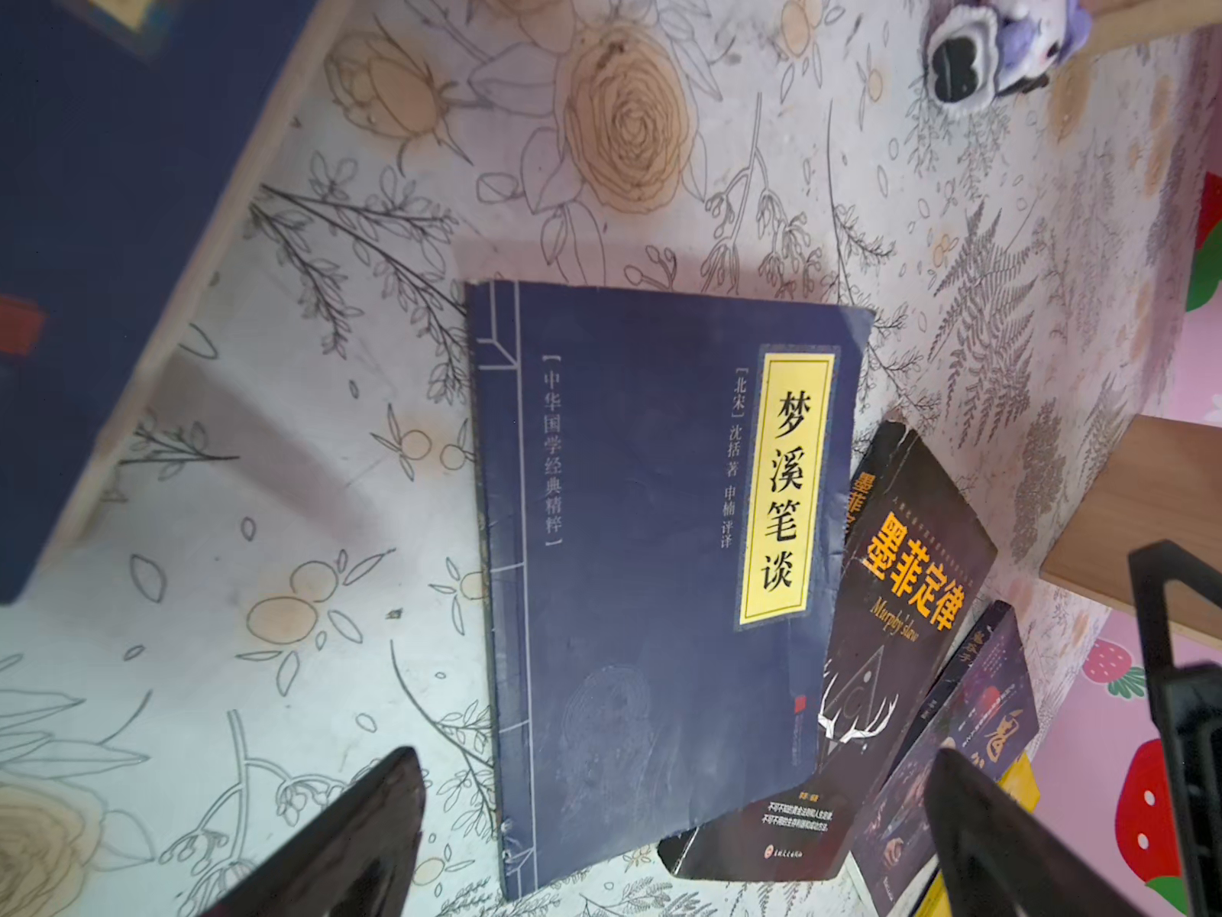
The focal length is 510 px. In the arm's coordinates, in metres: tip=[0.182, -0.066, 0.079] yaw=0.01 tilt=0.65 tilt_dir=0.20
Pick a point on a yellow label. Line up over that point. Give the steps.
Yellow label: pixel (792, 403)
Going straight down, the gripper lands at: (528, 608)
Error right in the image ≈ 0.092 m
Error up in the image ≈ 0.044 m
Image right, in the arm's axes = (cos(yaw), sin(yaw)) = (cos(0.01), sin(0.01)) = (1.000, 0.010)
Image up, in the arm's axes = (-sin(yaw), cos(yaw)) = (-0.010, 1.000)
Move = error right × image right + error up × image up = 0.092 × (1.000, 0.010) + 0.044 × (-0.010, 1.000) = (0.092, 0.045) m
Target = tip + move = (0.182, -0.066) + (0.092, 0.045) = (0.274, -0.021) m
Length of the move = √(0.092² + 0.045²) = 0.102 m
Already lined up (within 0.02 m)? 0.102 ≥ 0.02, so no
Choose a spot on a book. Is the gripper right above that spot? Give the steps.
Book: pixel (664, 412)
Going straight down, the gripper lands at: (528, 608)
Error right in the image ≈ 0.043 m
Error up in the image ≈ 0.047 m
Image right, in the arm's axes = (cos(yaw), sin(yaw)) = (cos(0.01), sin(0.01)) = (1.000, 0.010)
Image up, in the arm's axes = (-sin(yaw), cos(yaw)) = (-0.010, 1.000)
Move = error right × image right + error up × image up = 0.043 × (1.000, 0.010) + 0.047 × (-0.010, 1.000) = (0.043, 0.047) m
Target = tip + move = (0.182, -0.066) + (0.043, 0.047) = (0.225, -0.019) m
Length of the move = √(0.043² + 0.047²) = 0.064 m
Lined up (within 0.02 m)? 0.064 ≥ 0.02, so no
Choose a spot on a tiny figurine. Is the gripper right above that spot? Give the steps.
Tiny figurine: pixel (996, 46)
Going straight down, the gripper lands at: (528, 608)
Error right in the image ≈ 0.167 m
Error up in the image ≈ 0.148 m
Image right, in the arm's axes = (cos(yaw), sin(yaw)) = (cos(0.01), sin(0.01)) = (1.000, 0.010)
Image up, in the arm's axes = (-sin(yaw), cos(yaw)) = (-0.010, 1.000)
Move = error right × image right + error up × image up = 0.167 × (1.000, 0.010) + 0.148 × (-0.010, 1.000) = (0.166, 0.150) m
Target = tip + move = (0.182, -0.066) + (0.166, 0.150) = (0.348, 0.084) m
Length of the move = √(0.166² + 0.150²) = 0.224 m
Lined up (within 0.02 m)? 0.224 ≥ 0.02, so no
